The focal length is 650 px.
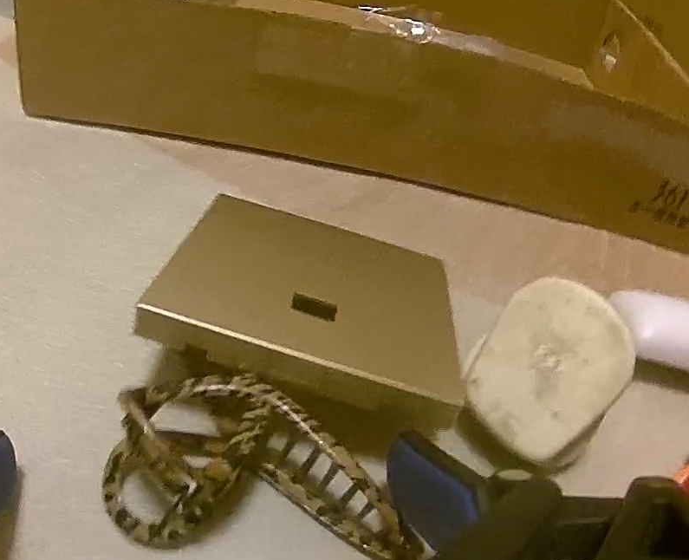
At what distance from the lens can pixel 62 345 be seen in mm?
177

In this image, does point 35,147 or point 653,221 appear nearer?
point 35,147

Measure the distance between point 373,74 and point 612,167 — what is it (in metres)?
0.114

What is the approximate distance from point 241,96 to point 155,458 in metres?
0.160

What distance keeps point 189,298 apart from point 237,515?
0.057 meters

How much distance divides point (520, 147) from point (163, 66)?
151 millimetres

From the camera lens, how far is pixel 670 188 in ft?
0.894

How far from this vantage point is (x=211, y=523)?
15.1 centimetres

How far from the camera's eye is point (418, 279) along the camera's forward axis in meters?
0.198

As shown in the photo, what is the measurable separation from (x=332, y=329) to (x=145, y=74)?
14.6 centimetres

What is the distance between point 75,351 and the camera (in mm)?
177

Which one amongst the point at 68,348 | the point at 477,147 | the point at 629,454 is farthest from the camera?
the point at 477,147

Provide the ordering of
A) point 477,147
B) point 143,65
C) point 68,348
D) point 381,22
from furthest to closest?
point 381,22 → point 477,147 → point 143,65 → point 68,348

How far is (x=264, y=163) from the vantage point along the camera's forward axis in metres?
0.266

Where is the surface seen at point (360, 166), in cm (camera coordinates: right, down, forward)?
(0.7, -4.8, 27.4)

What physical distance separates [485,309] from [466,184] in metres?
0.068

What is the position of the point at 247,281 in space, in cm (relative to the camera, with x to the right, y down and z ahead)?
(-2.6, 0.0, 17.3)

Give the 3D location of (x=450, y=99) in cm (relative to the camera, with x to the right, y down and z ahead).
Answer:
(4.4, -7.1, 24.9)

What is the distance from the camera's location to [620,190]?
27.5cm

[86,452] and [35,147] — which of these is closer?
[86,452]

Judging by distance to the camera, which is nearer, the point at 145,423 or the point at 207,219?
the point at 145,423

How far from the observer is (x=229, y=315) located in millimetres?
158

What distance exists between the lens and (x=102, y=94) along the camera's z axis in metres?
0.251
